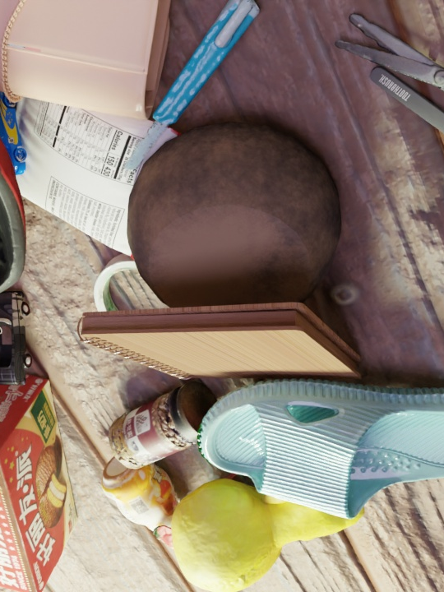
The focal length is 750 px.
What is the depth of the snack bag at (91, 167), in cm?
60.2
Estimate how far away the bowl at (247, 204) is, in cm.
56.0
